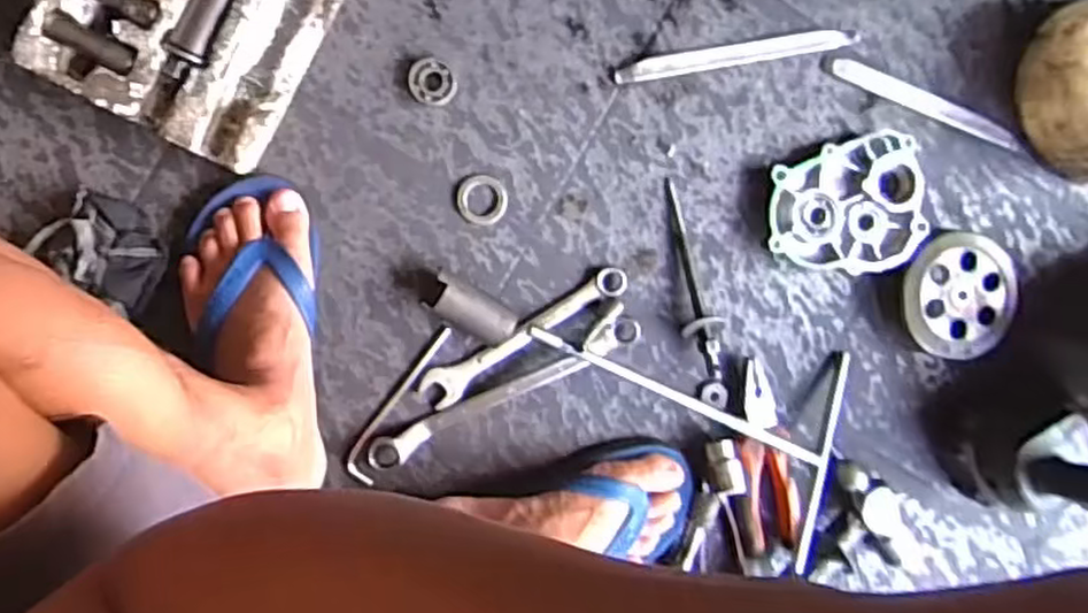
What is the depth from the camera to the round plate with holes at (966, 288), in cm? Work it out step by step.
Opposite edges: (958, 230), (958, 362)
Real span across the line of sight ≈ 11.9 cm
Apparent span = 362 − 230 = 132 px
Focal length ≈ 800 px
Depth = focal length × real span / apparent span = 800 × 11.9 / 132 = 72.1 cm
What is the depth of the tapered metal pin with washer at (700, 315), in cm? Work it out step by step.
Opposite edges: (670, 178), (700, 399)
Real span across the line of sight ≈ 19.4 cm
Apparent span = √((700 − 670)² + (399 − 178)²) = 223 px
Depth = focal length × real span / apparent span = 800 × 19.4 / 223 = 69.6 cm
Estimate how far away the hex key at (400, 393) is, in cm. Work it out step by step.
Opposite edges: (442, 323), (358, 482)
Real span across the line of sight ≈ 15.1 cm
Apparent span = √((442 − 358)² + (482 − 323)²) = 180 px
Depth = focal length × real span / apparent span = 800 × 15.1 / 180 = 67.1 cm
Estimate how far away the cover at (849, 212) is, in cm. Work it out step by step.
Opposite edges: (766, 221), (931, 221)
Real span across the line of sight ≈ 14.7 cm
Apparent span = 931 − 766 = 165 px
Depth = focal length × real span / apparent span = 800 × 14.7 / 165 = 71.3 cm
